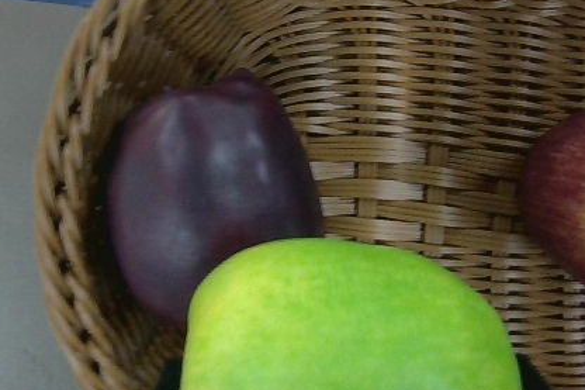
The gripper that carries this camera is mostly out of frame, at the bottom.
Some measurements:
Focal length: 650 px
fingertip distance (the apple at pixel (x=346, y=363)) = 1.4 inches
